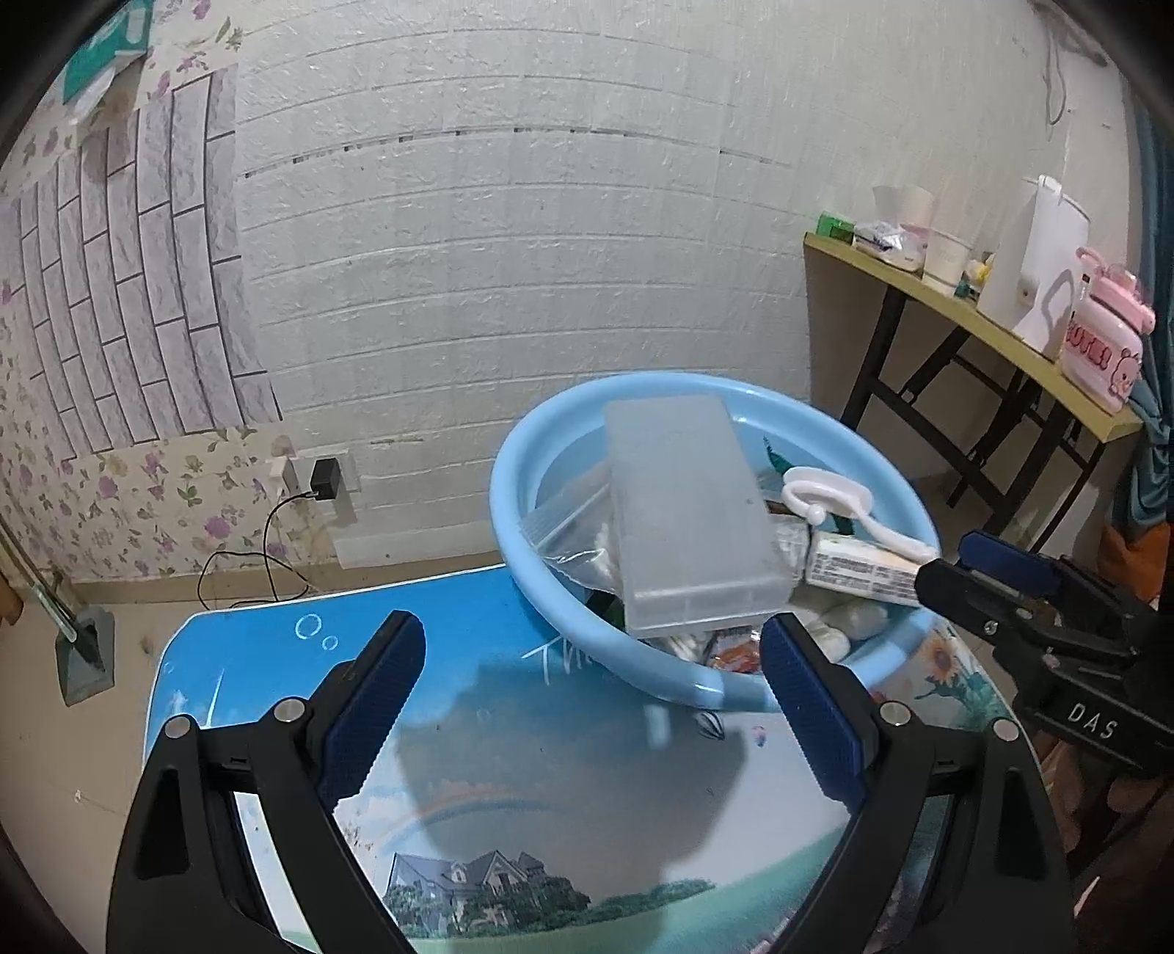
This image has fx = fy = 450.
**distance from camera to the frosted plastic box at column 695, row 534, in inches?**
6.3 inches from the camera.

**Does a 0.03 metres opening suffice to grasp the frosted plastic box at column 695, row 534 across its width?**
No.

